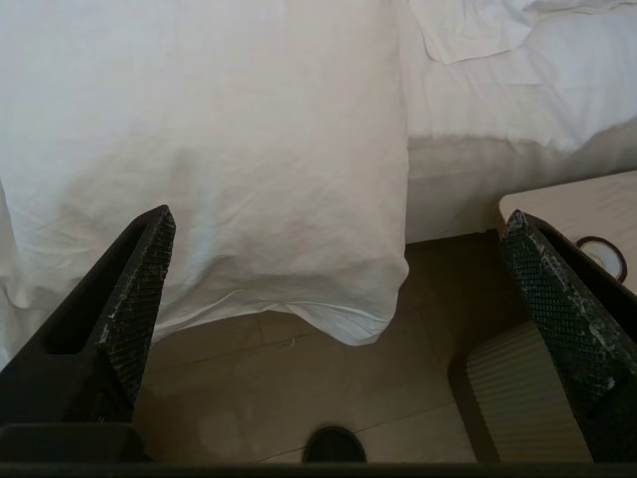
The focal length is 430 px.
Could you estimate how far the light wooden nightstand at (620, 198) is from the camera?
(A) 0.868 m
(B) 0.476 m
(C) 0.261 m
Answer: (B)
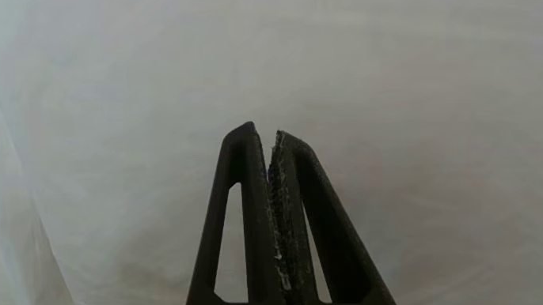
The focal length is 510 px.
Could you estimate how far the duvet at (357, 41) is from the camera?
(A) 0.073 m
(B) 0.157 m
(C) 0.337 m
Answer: (B)
